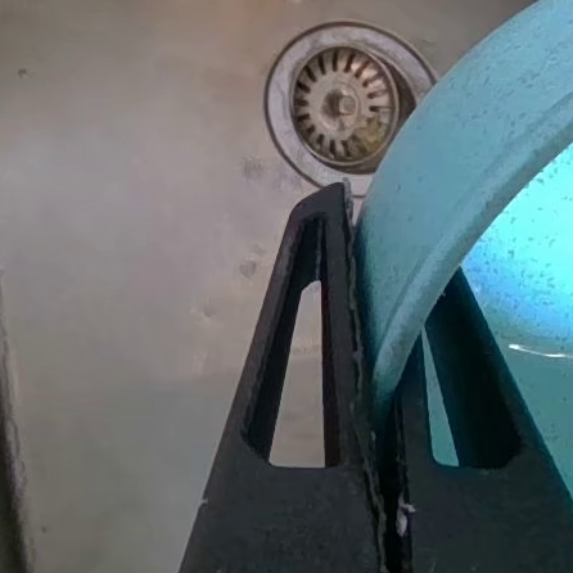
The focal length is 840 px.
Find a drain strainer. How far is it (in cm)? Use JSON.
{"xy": [350, 80], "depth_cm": 49.9}
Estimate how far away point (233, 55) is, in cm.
48.4
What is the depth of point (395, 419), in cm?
9.0
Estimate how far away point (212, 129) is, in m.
0.483
